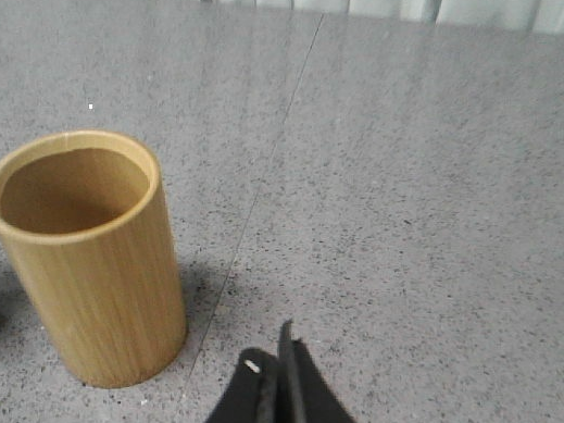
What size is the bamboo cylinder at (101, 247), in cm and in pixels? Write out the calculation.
Actual span ≈ 14.7 cm
Edge pixels: (46, 136), (162, 368)
Span in the image = √((162 - 46)² + (368 - 136)²) = 259 px
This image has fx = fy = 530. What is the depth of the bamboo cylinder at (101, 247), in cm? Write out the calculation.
Depth = focal length × actual span / span in the image = 530 × 14.7 / 259 = 30.1 cm
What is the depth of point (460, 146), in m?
0.486
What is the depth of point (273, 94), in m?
0.548
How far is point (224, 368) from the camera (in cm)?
32.9
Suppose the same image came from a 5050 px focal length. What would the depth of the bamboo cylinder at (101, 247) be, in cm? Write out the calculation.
Depth = focal length × actual span / span in the image = 5050 × 14.7 / 259 = 286.6 cm
